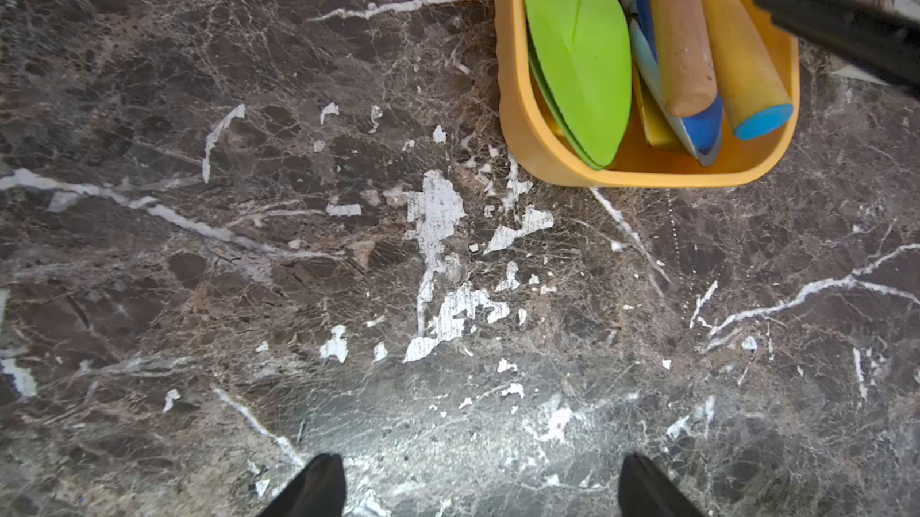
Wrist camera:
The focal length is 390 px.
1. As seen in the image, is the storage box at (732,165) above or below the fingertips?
Above.
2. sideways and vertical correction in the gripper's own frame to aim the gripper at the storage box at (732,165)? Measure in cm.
13.8 cm right, then 3.3 cm up.
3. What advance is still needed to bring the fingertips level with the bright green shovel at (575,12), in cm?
Approximately 15.8 cm.
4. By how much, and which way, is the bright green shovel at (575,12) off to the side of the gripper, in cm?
4.6 cm right.
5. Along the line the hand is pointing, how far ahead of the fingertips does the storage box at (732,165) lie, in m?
Approximately 0.149 m.
